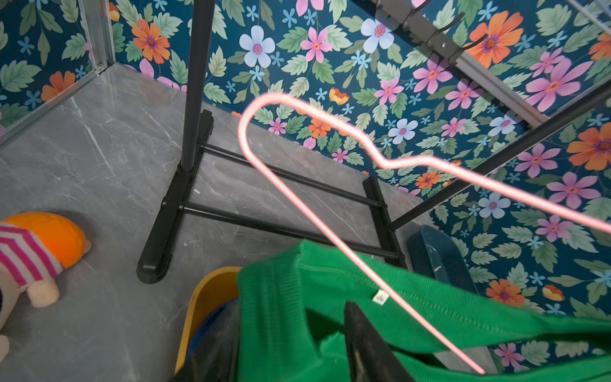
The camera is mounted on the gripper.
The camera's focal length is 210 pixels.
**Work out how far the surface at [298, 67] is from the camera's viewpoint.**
Roughly 0.563 m from the viewpoint.

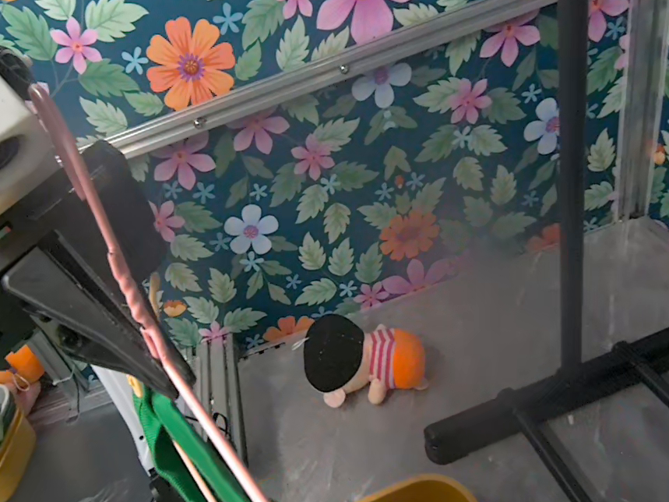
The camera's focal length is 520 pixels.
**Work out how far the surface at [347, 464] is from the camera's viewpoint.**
Roughly 0.713 m from the viewpoint.

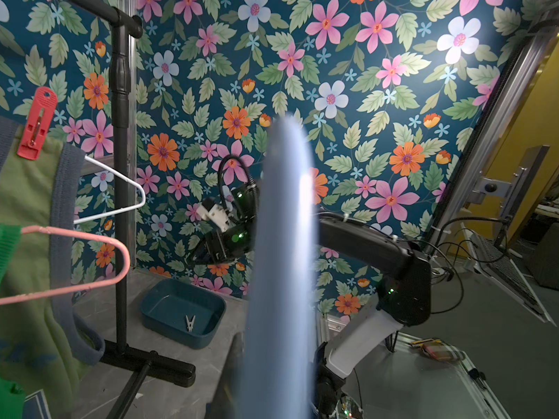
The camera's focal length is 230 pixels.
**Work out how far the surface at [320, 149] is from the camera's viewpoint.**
Roughly 0.721 m from the viewpoint.

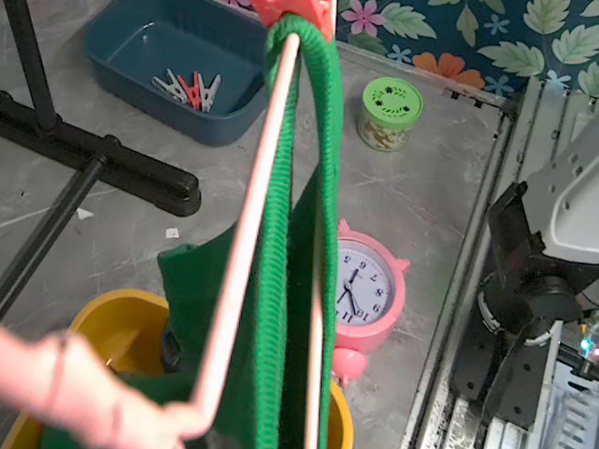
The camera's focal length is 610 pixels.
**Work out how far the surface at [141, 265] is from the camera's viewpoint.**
Roughly 0.642 m from the viewpoint.

